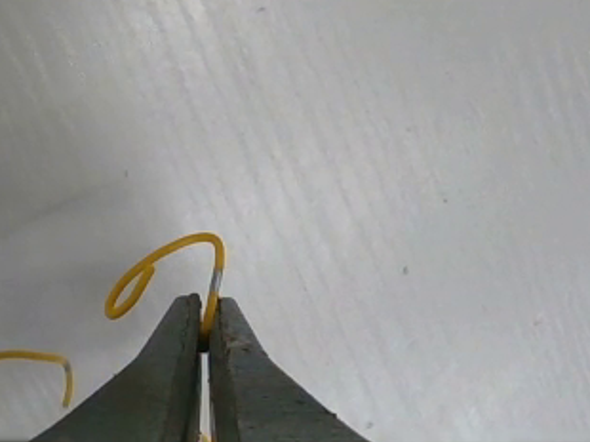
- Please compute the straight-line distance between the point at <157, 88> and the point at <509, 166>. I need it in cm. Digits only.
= 9.2
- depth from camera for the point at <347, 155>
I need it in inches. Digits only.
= 7.1
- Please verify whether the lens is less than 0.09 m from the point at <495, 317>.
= no
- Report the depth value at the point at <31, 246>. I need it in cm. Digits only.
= 16.2
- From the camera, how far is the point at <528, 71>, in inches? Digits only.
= 7.5
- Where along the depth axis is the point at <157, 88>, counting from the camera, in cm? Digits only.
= 16.2
